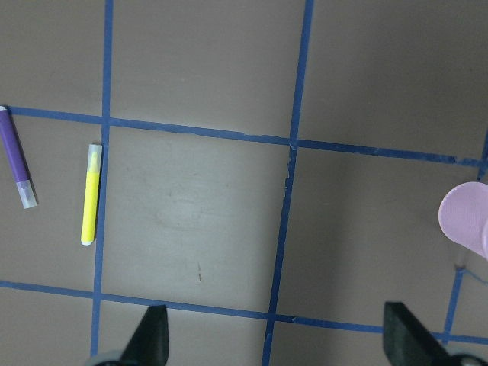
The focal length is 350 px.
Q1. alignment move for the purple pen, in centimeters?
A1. left: 31 cm, up: 8 cm

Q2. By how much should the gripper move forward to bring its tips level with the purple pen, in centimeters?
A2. ~30 cm

